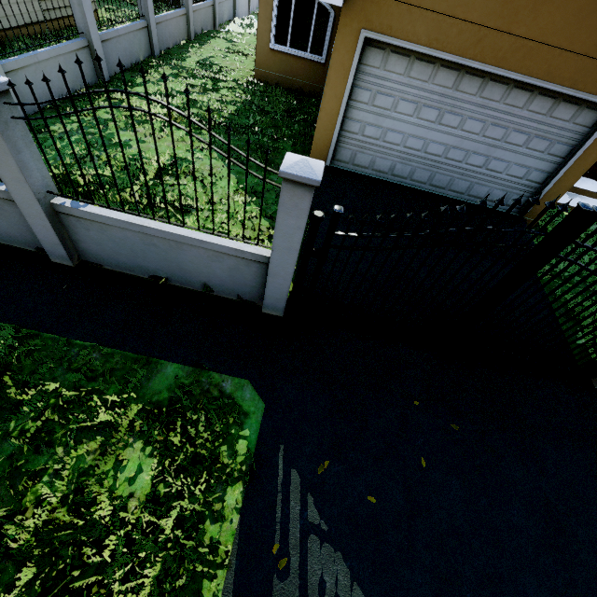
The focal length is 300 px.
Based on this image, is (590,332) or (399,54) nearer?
(590,332)

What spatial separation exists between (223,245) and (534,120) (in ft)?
22.5

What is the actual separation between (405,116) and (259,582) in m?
8.02

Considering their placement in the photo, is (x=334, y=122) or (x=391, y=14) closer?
(x=391, y=14)

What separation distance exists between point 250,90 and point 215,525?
39.7ft

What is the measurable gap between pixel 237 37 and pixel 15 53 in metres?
9.87

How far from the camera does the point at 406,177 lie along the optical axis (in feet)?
24.2

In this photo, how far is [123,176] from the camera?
625cm

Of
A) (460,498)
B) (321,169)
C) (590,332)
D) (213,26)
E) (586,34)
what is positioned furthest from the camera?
(213,26)

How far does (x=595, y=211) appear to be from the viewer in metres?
3.04

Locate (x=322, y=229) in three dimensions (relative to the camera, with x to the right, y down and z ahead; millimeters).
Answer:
(509, -1486, 6383)

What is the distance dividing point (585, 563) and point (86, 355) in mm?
6624

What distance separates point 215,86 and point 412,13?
744 centimetres

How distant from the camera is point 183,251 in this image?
428 centimetres

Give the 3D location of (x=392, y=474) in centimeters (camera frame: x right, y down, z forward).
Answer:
(117, 219, 372)

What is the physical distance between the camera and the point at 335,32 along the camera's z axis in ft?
32.8

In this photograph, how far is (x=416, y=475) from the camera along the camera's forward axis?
3.77 m

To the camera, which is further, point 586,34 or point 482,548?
point 586,34

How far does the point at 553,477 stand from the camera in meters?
4.07

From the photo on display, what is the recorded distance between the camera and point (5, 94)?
3146 mm

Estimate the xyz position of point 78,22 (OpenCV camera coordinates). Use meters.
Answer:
(-5.76, -7.22, 7.82)

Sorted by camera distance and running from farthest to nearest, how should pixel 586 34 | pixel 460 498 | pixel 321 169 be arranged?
pixel 586 34
pixel 460 498
pixel 321 169

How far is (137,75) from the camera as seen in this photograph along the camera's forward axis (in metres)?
9.65
